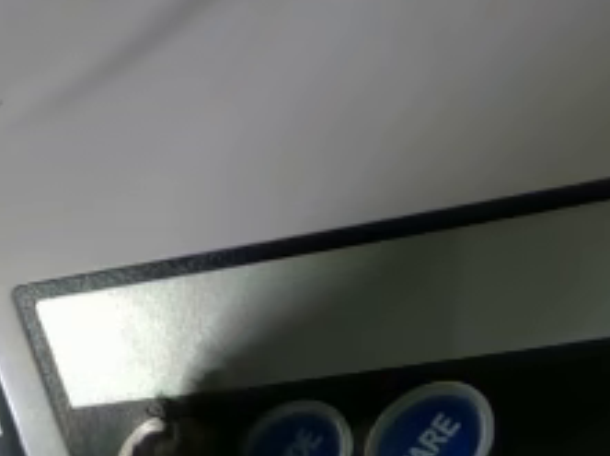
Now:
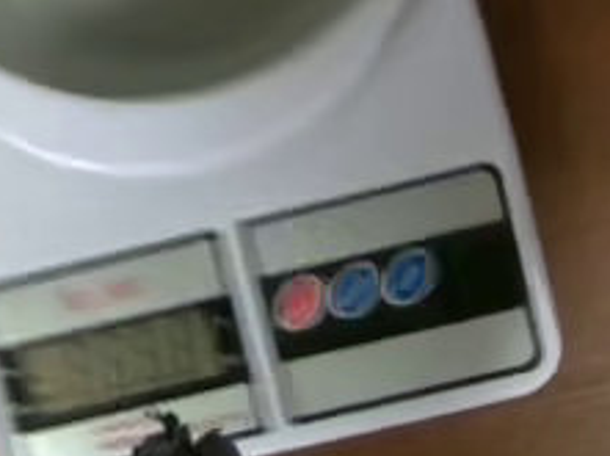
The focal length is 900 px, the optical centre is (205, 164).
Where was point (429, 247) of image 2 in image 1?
[484, 382]
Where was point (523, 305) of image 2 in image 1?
out of view
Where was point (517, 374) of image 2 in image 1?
out of view
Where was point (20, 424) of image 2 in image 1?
out of view
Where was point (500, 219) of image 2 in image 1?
out of view
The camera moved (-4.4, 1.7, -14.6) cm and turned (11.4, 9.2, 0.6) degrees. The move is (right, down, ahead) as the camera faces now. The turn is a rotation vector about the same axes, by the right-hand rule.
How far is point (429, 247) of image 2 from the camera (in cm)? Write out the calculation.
Match in image 1: (484, 382)
Lens distortion: small
With the camera's turn undone = (484, 382) rotated by (-11.4, -9.2, -0.6) degrees = (348, 569)
Disparity in y = 569 - 247 = 322 px
Pixels from centre = 569 - 164 = 405 px
Depth = (focal length * move down - pixels from centre * move ahead) / disparity = (900 * 1.7 - 405 * (-14.6)) / 322 = (1530 - (-5913)) / 322 = 7443 / 322 = 23.1 cm
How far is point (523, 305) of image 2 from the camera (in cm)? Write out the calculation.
Match in image 1: out of view, so can't triangulate
Depth: about 23.0 cm
